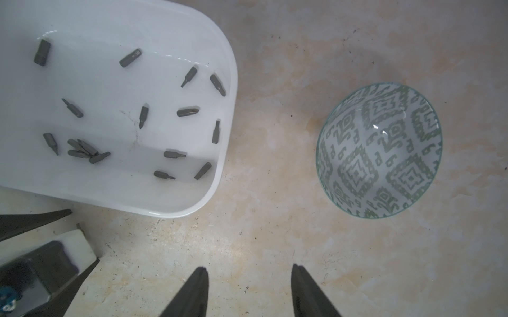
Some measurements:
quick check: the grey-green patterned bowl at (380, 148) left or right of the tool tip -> right
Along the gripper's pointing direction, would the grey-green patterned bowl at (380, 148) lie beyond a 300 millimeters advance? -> no
